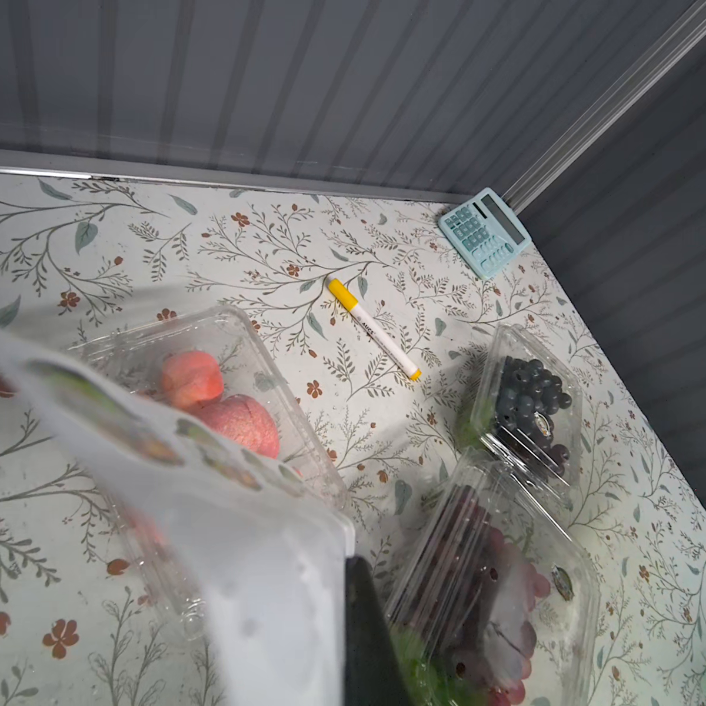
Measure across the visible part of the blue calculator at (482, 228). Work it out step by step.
True span ≈ 11.8 cm
Endpoints: (463, 204), (509, 261)
Span in pixels = sqrt((509 - 463)^2 + (261 - 204)^2) = 73 px
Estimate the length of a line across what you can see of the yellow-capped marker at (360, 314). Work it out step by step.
True span ≈ 14.2 cm
Endpoints: (329, 280), (418, 378)
Span in pixels = sqrt((418 - 329)^2 + (378 - 280)^2) = 132 px
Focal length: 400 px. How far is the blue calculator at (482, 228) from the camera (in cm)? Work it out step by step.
Depth = focal length * true span / span in pixels = 400 * 11.8 / 73 = 64.7 cm
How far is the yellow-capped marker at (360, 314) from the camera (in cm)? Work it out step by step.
Depth = focal length * true span / span in pixels = 400 * 14.2 / 132 = 43.0 cm
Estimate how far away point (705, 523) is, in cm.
62.6
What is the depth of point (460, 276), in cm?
59.8
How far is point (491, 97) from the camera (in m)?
0.57
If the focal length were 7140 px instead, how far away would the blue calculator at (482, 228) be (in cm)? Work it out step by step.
Depth = focal length * true span / span in pixels = 7140 * 11.8 / 73 = 1154.1 cm
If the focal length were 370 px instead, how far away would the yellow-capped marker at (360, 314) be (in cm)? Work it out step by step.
Depth = focal length * true span / span in pixels = 370 * 14.2 / 132 = 39.8 cm
